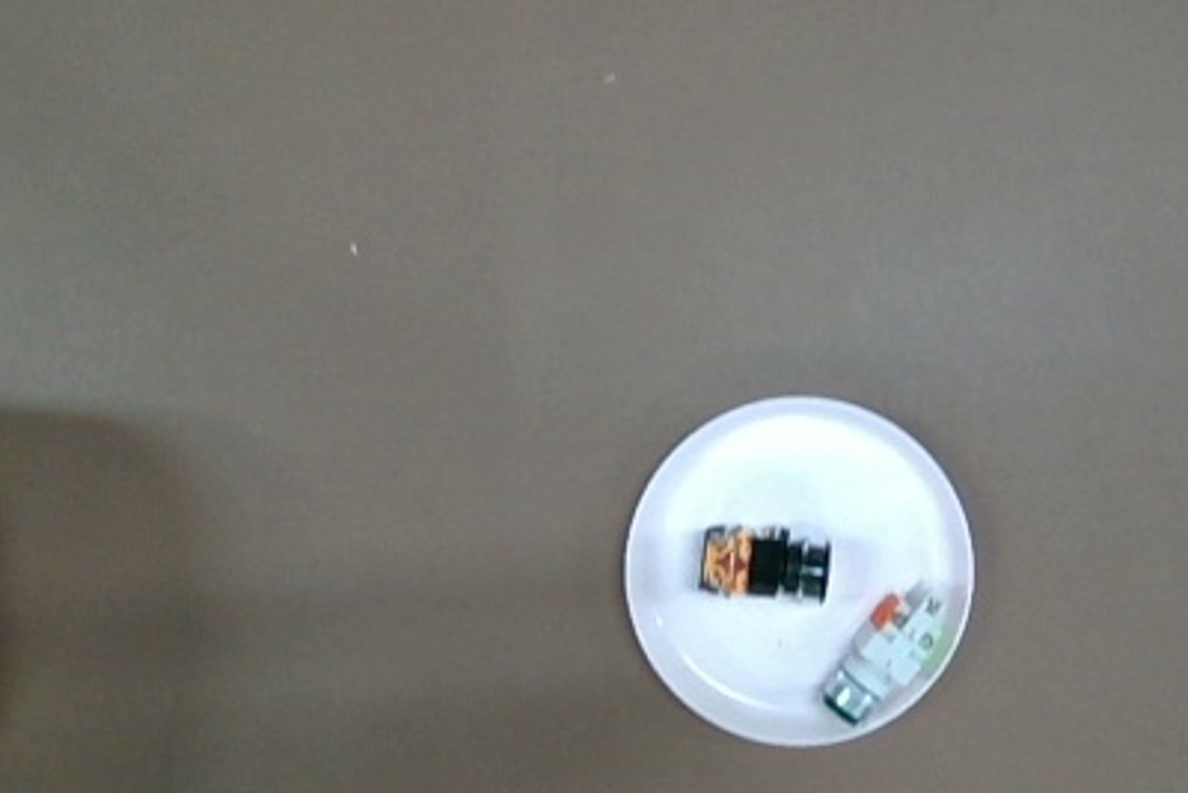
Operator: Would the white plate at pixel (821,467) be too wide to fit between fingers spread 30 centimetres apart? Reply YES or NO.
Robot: NO
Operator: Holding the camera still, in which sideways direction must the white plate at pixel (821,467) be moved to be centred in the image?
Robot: left
